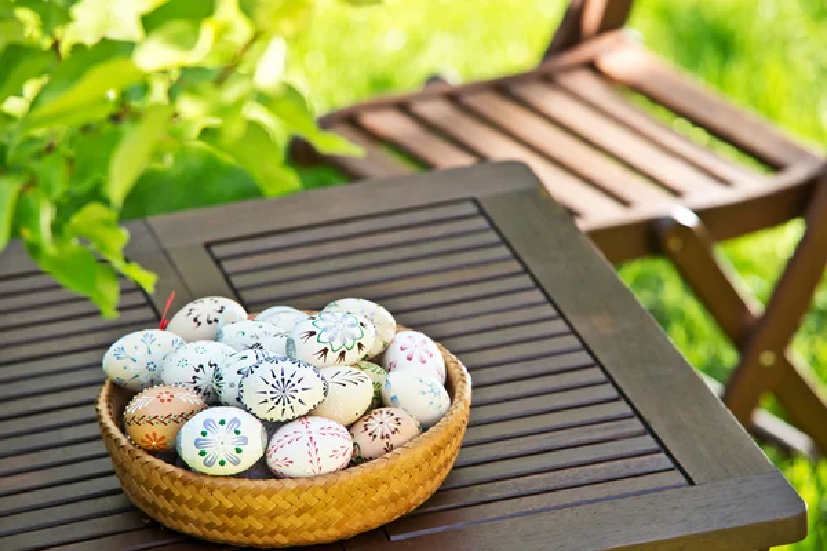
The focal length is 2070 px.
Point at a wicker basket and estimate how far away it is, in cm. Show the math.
Pixel: (290, 496)
Edge pixels: (127, 493), (450, 469)
Size in the image = sqrt((450 - 127)**2 + (493 - 469)**2) = 324 px
True size ~ 20.4 cm
Depth = focal length * true size / size in the image = 2070 * 20.4 / 324 = 130.3 cm
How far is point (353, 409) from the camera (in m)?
1.335
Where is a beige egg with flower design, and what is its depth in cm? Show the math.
Pixel: (331, 339)
Edge pixels: (287, 343), (375, 334)
Size in the image = sqrt((375 - 287)**2 + (343 - 334)**2) = 88 px
True size ~ 5.8 cm
Depth = focal length * true size / size in the image = 2070 * 5.8 / 88 = 136.4 cm
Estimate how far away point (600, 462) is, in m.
1.424
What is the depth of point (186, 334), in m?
1.448
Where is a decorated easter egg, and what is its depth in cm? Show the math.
Pixel: (222, 441)
Edge pixels: (177, 445), (266, 437)
Size in the image = sqrt((266 - 177)**2 + (445 - 437)**2) = 89 px
True size ~ 5.6 cm
Depth = focal length * true size / size in the image = 2070 * 5.6 / 89 = 130.2 cm
